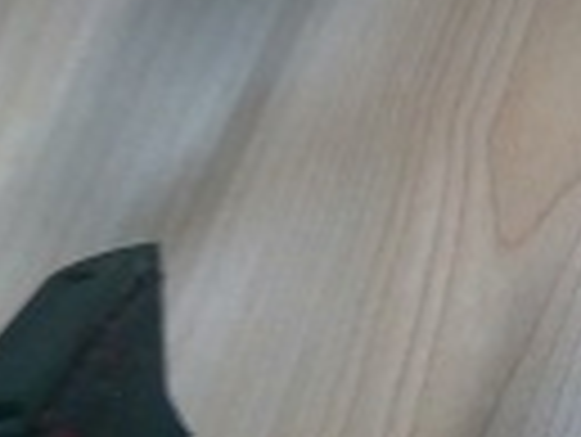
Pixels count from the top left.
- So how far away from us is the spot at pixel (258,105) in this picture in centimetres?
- ~19.9 cm.
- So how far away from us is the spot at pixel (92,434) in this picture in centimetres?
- ~7.9 cm.
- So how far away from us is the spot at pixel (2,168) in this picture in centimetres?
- ~19.8 cm.
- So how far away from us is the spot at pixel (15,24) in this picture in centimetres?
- ~21.4 cm.
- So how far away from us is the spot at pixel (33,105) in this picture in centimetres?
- ~20.4 cm.
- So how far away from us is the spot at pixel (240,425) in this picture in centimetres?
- ~16.9 cm.
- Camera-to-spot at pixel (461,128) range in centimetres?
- ~19.2 cm.
